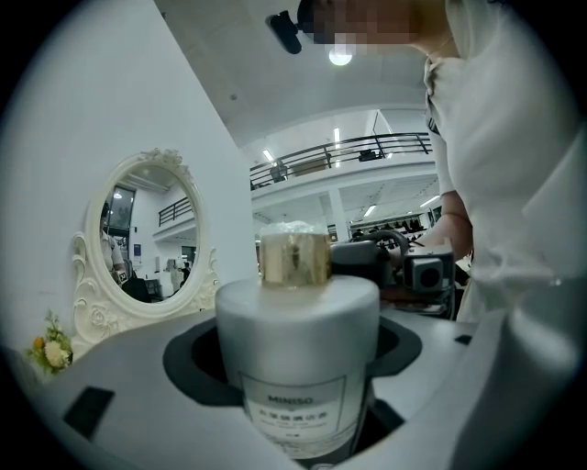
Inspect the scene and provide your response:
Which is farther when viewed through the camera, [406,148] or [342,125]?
[342,125]

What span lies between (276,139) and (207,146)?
3726mm

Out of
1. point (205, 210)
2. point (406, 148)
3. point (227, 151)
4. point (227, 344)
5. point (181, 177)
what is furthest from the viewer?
point (406, 148)

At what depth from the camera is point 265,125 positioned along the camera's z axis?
10.954 feet

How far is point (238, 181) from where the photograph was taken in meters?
1.092

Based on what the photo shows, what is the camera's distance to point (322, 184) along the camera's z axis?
3.060 metres

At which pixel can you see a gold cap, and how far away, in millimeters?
(295, 259), 78 millimeters

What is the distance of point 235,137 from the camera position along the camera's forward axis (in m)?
3.495

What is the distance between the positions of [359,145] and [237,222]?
145.31 inches

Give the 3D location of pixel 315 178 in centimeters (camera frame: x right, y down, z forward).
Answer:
(47.2, -127.7, 302.5)

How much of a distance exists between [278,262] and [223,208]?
90.3 centimetres

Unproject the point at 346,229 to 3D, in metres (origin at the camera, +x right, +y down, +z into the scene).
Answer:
(1.031, -0.101, 2.654)

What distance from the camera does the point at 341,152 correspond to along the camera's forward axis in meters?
3.217

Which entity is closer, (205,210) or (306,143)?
(205,210)

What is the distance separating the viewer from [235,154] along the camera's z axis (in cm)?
108.9

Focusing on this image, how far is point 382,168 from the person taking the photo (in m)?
2.588

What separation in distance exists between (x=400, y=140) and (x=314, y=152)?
2.350m

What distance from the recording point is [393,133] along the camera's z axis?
2718 millimetres
